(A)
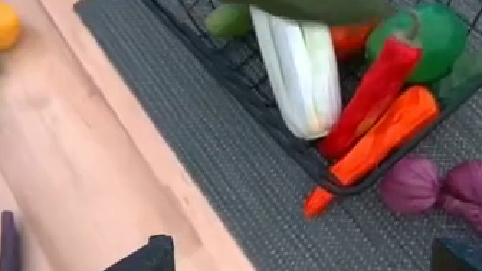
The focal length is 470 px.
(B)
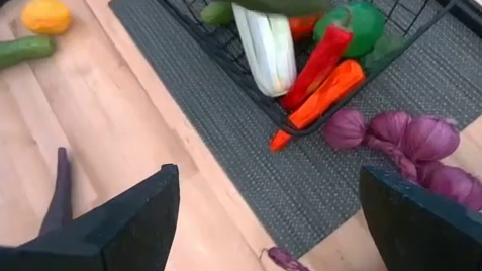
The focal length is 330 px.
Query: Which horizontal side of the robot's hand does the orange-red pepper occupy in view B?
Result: Right
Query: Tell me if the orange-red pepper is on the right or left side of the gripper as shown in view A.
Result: Right
